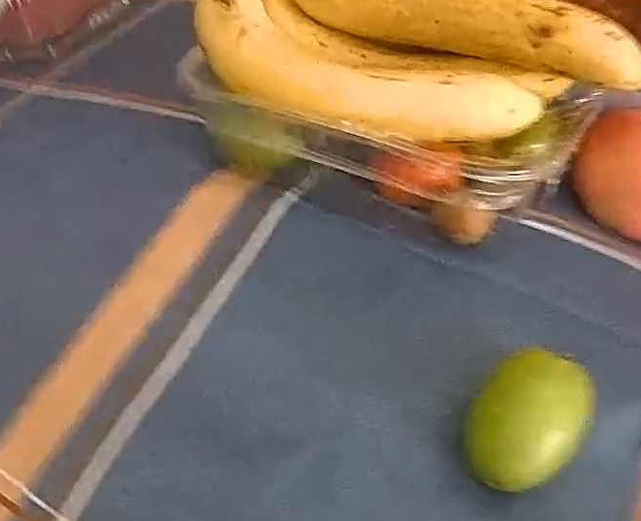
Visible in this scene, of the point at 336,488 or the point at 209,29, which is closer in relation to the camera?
the point at 336,488

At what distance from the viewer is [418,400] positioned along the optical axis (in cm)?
20.8

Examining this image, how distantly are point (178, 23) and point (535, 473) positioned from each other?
1.360 feet

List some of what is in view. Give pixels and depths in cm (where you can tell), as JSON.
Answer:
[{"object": "clear tray", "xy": [255, 127]}, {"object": "green fruit", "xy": [528, 418], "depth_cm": 17.1}]

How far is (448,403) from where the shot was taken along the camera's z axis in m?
0.207

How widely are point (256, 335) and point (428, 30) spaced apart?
0.155 meters

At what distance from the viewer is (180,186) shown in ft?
0.960

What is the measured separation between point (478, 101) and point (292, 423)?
0.148 metres

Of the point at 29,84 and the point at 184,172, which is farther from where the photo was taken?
the point at 29,84

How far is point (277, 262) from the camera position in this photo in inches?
10.04

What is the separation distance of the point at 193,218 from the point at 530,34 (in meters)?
0.172

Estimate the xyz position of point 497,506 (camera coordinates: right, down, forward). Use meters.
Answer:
(0.059, 0.081, 0.179)

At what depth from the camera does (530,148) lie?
23.1cm

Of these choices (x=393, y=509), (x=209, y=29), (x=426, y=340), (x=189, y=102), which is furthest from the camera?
(x=189, y=102)

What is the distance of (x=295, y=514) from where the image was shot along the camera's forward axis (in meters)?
0.179

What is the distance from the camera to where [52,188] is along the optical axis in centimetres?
29.8

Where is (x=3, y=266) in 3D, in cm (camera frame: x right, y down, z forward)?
(-15.3, -0.4, 25.9)

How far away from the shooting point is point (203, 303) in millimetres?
240
